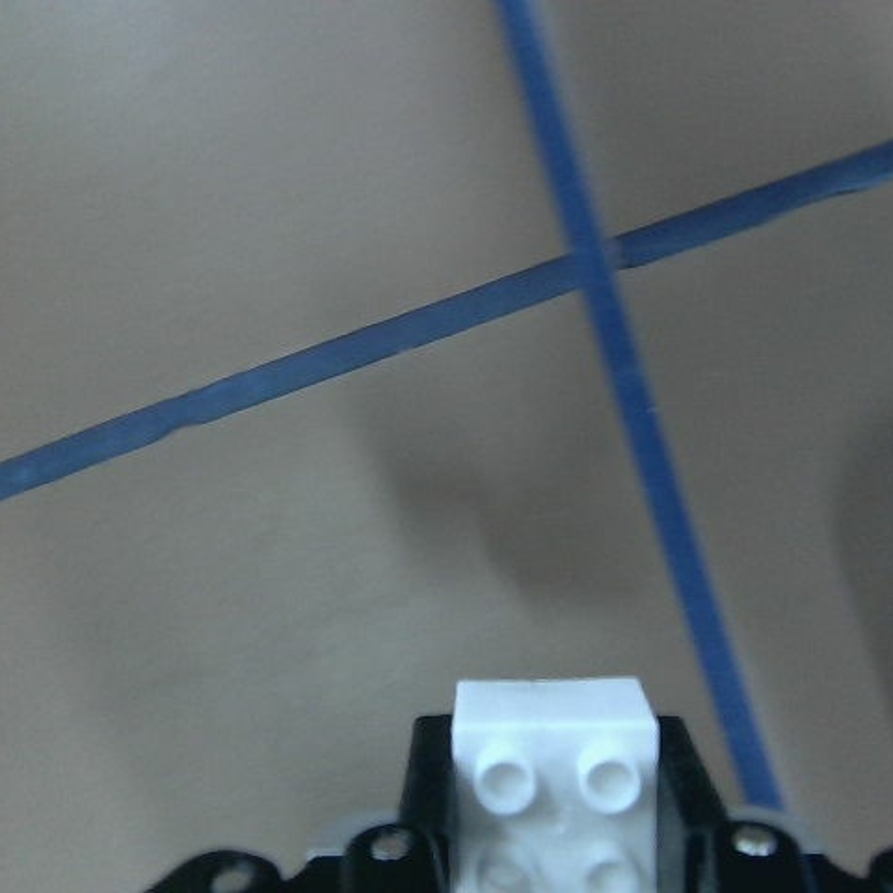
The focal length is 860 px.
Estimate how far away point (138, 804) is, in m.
0.240
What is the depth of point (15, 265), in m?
0.238
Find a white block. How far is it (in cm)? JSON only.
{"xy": [557, 758], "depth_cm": 14.2}
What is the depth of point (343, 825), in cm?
23.9
